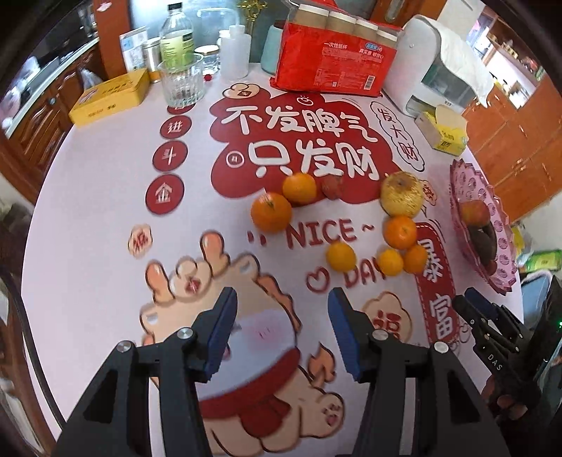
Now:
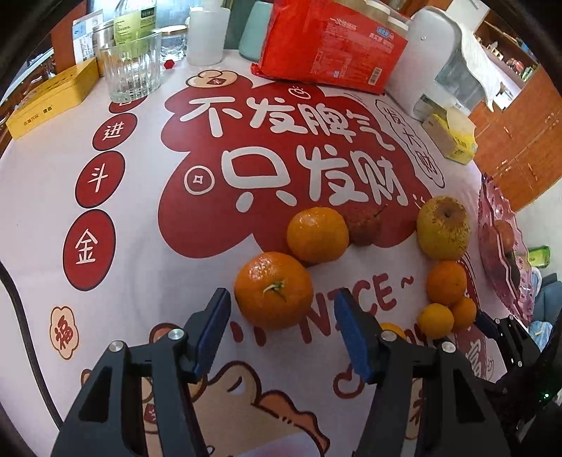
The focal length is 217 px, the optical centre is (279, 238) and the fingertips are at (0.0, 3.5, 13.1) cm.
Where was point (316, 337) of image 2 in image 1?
[296, 246]
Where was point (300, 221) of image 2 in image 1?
[290, 181]
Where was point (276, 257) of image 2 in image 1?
[274, 194]
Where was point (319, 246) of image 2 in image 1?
[299, 194]
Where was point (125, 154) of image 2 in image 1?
[186, 143]
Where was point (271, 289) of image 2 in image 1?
[267, 204]
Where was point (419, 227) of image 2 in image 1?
[381, 193]
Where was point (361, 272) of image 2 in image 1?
[330, 215]
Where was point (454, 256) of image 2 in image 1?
[405, 213]
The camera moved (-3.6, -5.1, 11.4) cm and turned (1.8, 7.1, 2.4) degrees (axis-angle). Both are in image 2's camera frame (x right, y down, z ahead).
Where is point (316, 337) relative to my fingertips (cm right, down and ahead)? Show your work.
Match in image 1: (296, 246)
Lens distortion: too large to triangulate
Depth: about 13.6 cm
Right of the camera: about 2.5 cm
Down from the camera: about 6.8 cm
From the fingertips = (right, down, depth) - fingertips = (2.5, 6.8, 13.6) - (0.0, 3.5, 13.1) = (2.5, 3.3, 0.5) cm
Is that point where the fingertips would close? no
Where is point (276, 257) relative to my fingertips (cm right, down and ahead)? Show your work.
Match in image 1: (274, 194)
Lens distortion: small
Without the rotation = (274, 194) rotated by (-1.8, -7.1, -2.4) degrees = (245, 201)
Disparity in y = 201 - 257 = -56 px
Pixels from centre = 201 - 238 = -37 px
Depth = (focal length * move down - pixels from centre * move ahead) / disparity = (217 * (-5.1) - (-37) * 11.4) / (-56) = (-1106.7 - (-421.8)) / (-56) = -684.9 / (-56) = 12.2 cm
Right of the camera = (x - centre x) * depth / focal length = (276 - 279) * 12.2 / 217 = -0.2 cm
Down from the camera = (y - centre y) * depth / focal length = (257 - 238) * 12.2 / 217 = 1.1 cm
From the fingertips = (right, down, depth) - fingertips = (-0.2, 1.1, 12.2) - (0.0, 3.5, 13.1) = (-0.2, -2.4, -0.9) cm
Is that point where the fingertips would close? no
